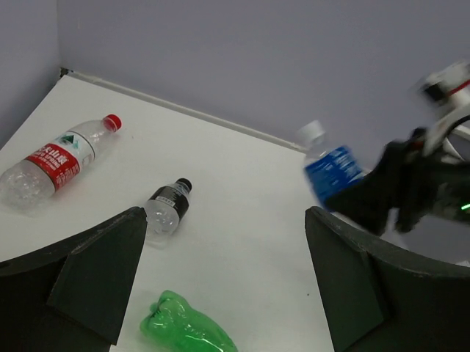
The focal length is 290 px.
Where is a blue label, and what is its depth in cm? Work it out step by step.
Pixel: (336, 171)
Opposite edges: (312, 188), (356, 162)
Apparent size = sqrt((356 - 312)^2 + (188 - 162)^2) = 51 px
Physical size: about 5.8 cm
Depth = focal length * physical size / apparent size = 290 * 5.8 / 51 = 33.0 cm
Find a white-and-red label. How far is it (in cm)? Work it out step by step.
Pixel: (62, 158)
Opposite edges: (51, 143), (76, 174)
Apparent size = sqrt((76 - 51)^2 + (174 - 143)^2) = 40 px
Physical size: about 5.7 cm
Depth = focal length * physical size / apparent size = 290 * 5.7 / 40 = 41.3 cm
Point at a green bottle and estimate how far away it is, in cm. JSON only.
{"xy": [177, 326], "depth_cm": 33.5}
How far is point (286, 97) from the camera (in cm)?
72.0
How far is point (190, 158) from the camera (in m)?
0.61
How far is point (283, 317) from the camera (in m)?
0.46
